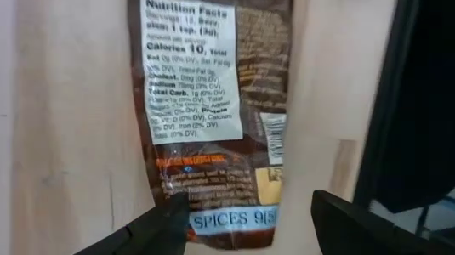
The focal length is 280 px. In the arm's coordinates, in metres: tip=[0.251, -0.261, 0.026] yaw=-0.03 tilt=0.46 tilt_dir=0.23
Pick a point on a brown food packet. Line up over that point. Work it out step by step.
Brown food packet: pixel (217, 126)
Spot straight below the gripper: (249, 200)
Error right in the picture ~ -0.008 m
Error up in the picture ~ 0.029 m
Picture right, in the arm's axes = (cos(yaw), sin(yaw)) = (cos(-0.03), sin(-0.03)) = (1.000, -0.030)
Picture up, in the arm's axes = (-sin(yaw), cos(yaw)) = (0.030, 1.000)
Move = error right * picture right + error up * picture up = -0.008 * (1.000, -0.030) + 0.029 * (0.030, 1.000) = (-0.007, 0.029) m
Goal = tip + move = (0.251, -0.261) + (-0.007, 0.029) = (0.244, -0.232) m
Length of the move = sqrt((-0.007)**2 + 0.029**2) = 0.030 m
Lined up before the move (within 0.02 m)? 0.030 >= 0.02, so no
